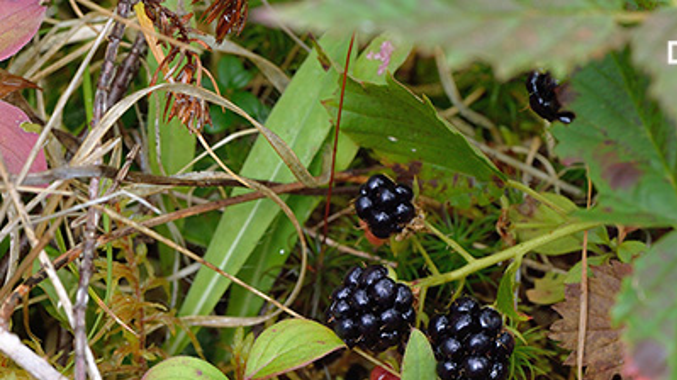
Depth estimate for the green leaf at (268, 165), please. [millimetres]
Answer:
Its depth is about 273 millimetres.
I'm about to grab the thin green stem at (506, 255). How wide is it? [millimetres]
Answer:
Somewhere near 2 millimetres.
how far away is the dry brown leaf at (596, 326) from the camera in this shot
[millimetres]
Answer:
About 245 millimetres.
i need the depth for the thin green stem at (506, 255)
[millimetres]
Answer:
The depth is 239 millimetres.
